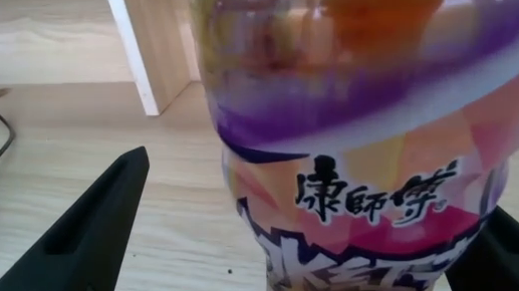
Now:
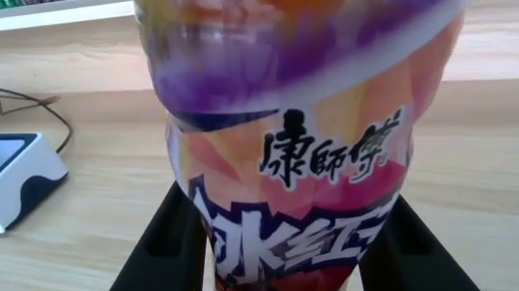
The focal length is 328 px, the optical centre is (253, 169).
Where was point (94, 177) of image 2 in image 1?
[31, 215]
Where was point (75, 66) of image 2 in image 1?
[27, 50]
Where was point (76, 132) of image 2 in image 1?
[19, 140]
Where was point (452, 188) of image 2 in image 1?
out of view
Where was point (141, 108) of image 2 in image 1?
[112, 107]
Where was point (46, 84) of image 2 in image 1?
out of view
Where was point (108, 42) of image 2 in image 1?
[69, 17]
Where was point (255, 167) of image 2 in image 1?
moved
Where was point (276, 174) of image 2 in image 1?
moved
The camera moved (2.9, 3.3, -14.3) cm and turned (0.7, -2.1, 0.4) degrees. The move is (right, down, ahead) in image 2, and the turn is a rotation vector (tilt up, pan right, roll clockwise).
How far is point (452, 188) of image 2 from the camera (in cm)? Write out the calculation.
Match in image 1: out of view, so can't triangulate
Estimated depth ~ 30.8 cm
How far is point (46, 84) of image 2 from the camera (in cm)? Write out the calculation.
Match in image 1: out of view, so can't triangulate
Estimated depth ~ 69.3 cm
